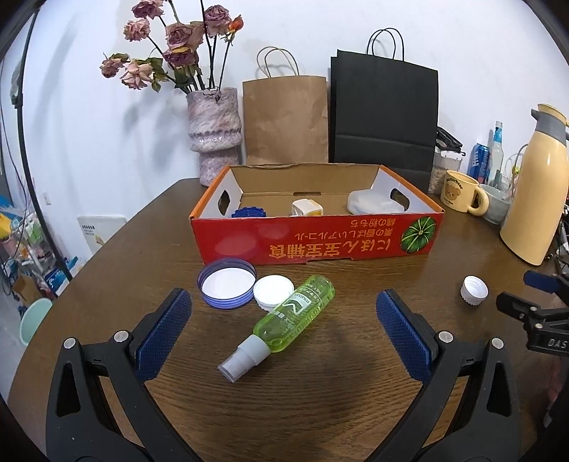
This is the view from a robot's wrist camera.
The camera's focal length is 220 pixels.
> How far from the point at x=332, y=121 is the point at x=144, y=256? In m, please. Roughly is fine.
0.45 metres
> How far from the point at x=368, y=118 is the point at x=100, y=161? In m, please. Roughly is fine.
0.91 metres
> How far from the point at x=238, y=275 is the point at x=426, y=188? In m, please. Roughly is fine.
0.48 metres
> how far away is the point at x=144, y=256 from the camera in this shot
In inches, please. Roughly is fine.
11 inches
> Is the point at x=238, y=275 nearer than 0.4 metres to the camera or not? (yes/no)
yes
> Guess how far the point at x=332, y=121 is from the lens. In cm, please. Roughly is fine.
44 centimetres
